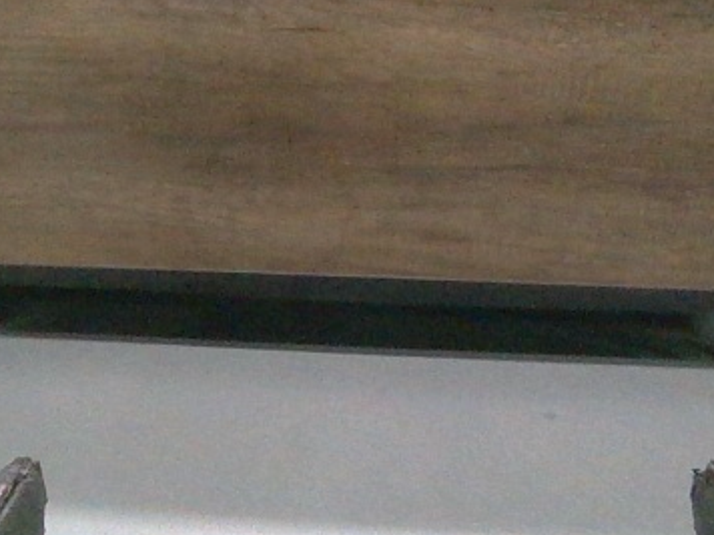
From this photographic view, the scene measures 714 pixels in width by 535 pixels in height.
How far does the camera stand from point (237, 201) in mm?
943

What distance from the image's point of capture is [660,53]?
2.804 feet

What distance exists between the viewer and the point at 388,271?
98.5 centimetres

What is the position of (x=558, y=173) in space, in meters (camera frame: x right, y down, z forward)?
(0.223, -0.104, 0.916)

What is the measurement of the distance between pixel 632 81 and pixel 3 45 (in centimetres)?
67.6

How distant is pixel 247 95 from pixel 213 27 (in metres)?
0.080

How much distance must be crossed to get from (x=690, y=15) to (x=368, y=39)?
324mm

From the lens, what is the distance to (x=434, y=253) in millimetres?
971

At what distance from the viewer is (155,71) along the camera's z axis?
86.7 cm

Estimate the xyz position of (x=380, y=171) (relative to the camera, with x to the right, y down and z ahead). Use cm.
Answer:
(2.5, -10.9, 92.0)

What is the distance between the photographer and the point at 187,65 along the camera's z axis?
0.862 metres

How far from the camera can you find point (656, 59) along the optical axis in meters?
0.857

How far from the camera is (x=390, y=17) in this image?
0.837 m

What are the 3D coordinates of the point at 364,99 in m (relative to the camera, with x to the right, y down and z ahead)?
(0.006, -0.182, 0.878)

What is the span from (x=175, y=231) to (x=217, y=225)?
54 mm

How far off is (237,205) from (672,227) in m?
0.504

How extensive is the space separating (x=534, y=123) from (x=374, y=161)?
178 mm

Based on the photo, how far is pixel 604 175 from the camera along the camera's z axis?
36.10 inches
